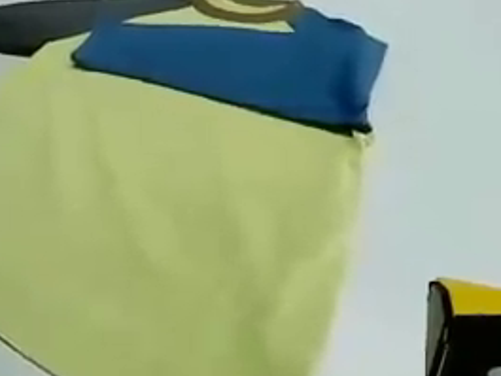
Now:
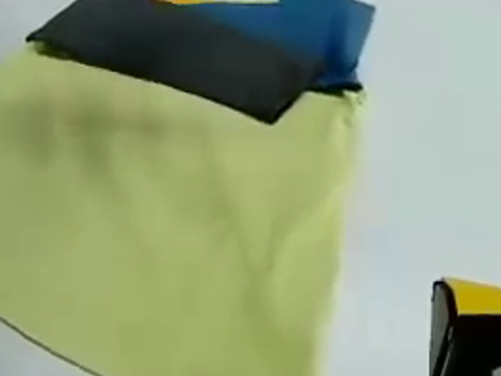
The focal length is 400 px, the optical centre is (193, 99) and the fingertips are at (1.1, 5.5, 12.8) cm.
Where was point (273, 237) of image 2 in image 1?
[272, 272]
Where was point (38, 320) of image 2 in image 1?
[32, 334]
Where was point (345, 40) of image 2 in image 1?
[356, 78]
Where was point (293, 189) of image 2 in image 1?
[296, 228]
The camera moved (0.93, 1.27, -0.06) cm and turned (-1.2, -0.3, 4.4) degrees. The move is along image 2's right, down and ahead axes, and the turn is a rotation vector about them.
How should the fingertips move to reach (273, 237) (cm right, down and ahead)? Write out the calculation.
Same point in image 1: (272, 272)
Lens distortion: too large to triangulate
Depth ≈ 21.6 cm
Right of the camera ≈ 4.6 cm
Down from the camera ≈ 7.9 cm
From the fingertips = (right, down, depth) − fingertips = (4.6, 7.9, 21.6) − (1.1, 5.5, 12.8) = (3.5, 2.4, 8.8) cm
Is that point where the fingertips would close? no
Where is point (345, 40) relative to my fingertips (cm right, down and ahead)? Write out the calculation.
Same point in image 1: (356, 78)
Lens distortion: too large to triangulate
Depth ≈ 32.7 cm
Right of the camera ≈ 13.2 cm
Down from the camera ≈ -5.1 cm
From the fingertips = (right, down, depth) − fingertips = (13.2, -5.1, 32.7) − (1.1, 5.5, 12.8) = (12.1, -10.6, 19.9) cm
Is that point where the fingertips would close? no
